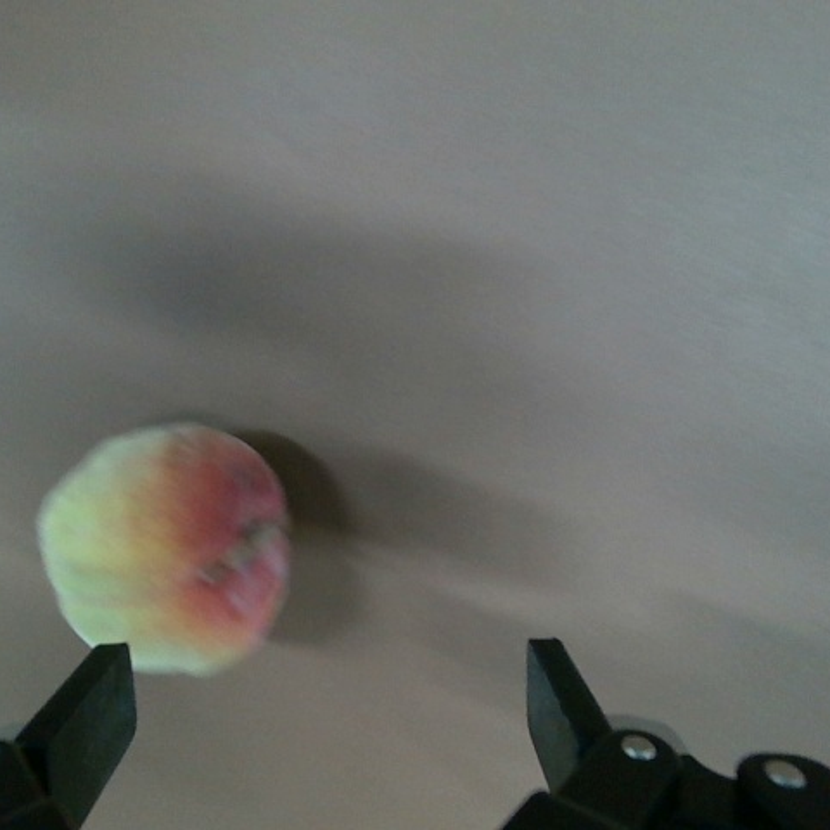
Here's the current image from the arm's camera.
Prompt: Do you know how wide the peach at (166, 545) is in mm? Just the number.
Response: 76

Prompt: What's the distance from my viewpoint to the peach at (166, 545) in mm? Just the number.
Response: 191

